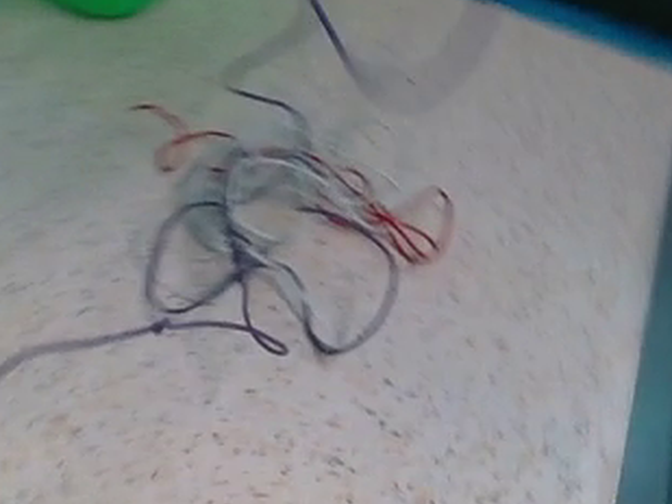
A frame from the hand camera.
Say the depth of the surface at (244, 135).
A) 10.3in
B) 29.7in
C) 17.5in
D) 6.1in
C
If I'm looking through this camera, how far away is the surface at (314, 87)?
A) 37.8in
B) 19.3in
B
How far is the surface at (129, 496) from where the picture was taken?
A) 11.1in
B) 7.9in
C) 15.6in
A
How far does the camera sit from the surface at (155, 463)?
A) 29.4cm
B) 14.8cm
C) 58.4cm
A
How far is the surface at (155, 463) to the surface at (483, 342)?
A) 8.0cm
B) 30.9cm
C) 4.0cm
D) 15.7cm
D
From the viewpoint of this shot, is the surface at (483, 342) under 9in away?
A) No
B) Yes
A
